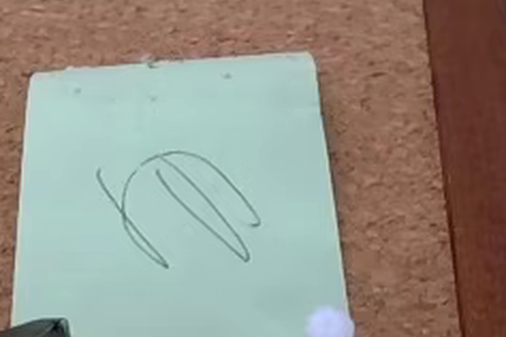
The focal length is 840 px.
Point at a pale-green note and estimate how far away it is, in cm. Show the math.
Position in the image: (178, 216)
Edges: (17, 252), (336, 229)
Span in pixels = √((336 − 17)² + (252 − 229)²) = 320 px
Physical span ≈ 5.0 cm
Distance from the camera = focal length × physical span / span in pixels = 840 × 5.0 / 320 = 13.1 cm
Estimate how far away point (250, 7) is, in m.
0.17
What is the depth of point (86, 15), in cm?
16.6
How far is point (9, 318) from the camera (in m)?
0.12
